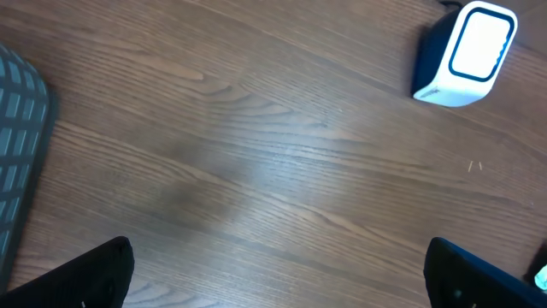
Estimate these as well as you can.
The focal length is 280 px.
Where along the depth axis is the spot at x=320, y=226, counting from the camera?
A: 1336 millimetres B: 732 millimetres C: 401 millimetres
C: 401 millimetres
what depth is the spot at x=390, y=81 at
A: 423 millimetres B: 830 millimetres C: 216 millimetres D: 1625 millimetres
A: 423 millimetres
I'm checking: the scanner @ x=466, y=51 further than 300 millimetres from the camera?
A: Yes B: No
A: Yes
What depth does the camera see the spot at x=372, y=133 at?
A: 417 millimetres B: 1551 millimetres C: 646 millimetres D: 1001 millimetres
A: 417 millimetres
Report the depth value at the spot at x=22, y=146.
A: 283 millimetres B: 123 millimetres C: 187 millimetres
A: 283 millimetres
From the camera's point of view, which is nearer: the spot at x=47, y=43 or the spot at x=414, y=102?
A: the spot at x=414, y=102 B: the spot at x=47, y=43
B: the spot at x=47, y=43
What's the z-distance of the spot at x=296, y=250 from the camera?
A: 395 millimetres B: 777 millimetres
A: 395 millimetres
